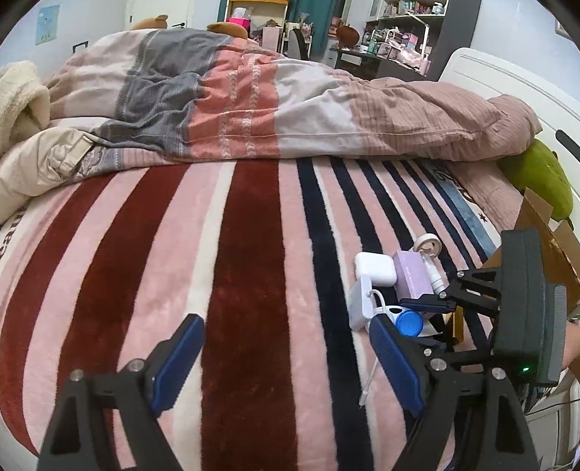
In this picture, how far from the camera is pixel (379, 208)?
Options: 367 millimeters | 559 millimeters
367 millimeters
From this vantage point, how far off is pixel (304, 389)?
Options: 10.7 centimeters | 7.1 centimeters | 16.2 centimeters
16.2 centimeters
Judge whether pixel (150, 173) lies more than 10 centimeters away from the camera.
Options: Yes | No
Yes
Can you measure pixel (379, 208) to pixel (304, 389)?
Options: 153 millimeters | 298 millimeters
298 millimeters
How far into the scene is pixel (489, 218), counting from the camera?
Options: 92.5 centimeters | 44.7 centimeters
44.7 centimeters
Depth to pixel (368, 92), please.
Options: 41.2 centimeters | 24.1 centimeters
41.2 centimeters
